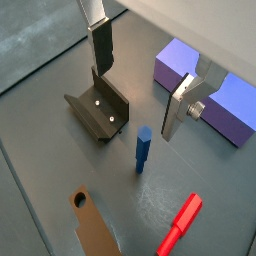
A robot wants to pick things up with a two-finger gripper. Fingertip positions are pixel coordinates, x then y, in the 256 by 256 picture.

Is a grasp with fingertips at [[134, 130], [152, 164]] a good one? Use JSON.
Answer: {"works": true}

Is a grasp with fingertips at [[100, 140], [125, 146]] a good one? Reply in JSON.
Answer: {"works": false, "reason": "misses"}

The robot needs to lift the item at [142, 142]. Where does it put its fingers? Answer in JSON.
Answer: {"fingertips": [[130, 143], [156, 150]]}

